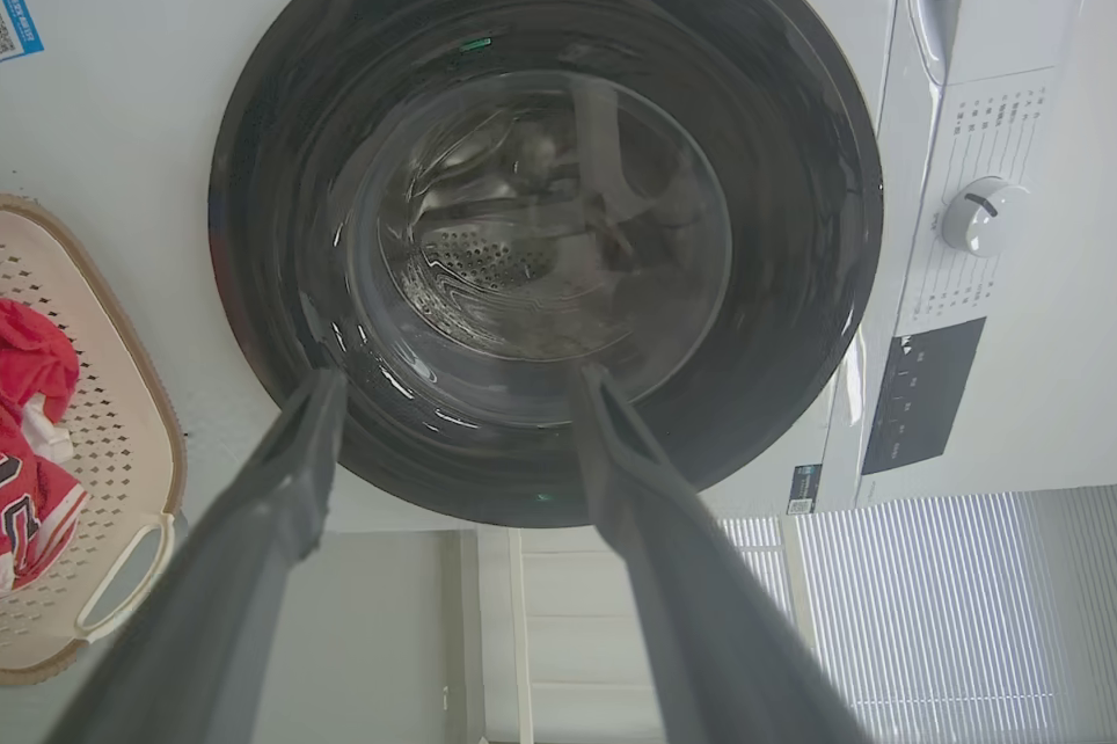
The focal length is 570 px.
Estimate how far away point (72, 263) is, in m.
0.429
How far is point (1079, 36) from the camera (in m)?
0.345
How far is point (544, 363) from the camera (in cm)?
54.6
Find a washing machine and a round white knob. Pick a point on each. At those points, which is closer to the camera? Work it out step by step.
Washing machine: at (445, 167), depth ≈ 46.9 cm
Round white knob: at (986, 208), depth ≈ 39.7 cm
Compare the depths: 39.7 < 46.9
Closer: round white knob
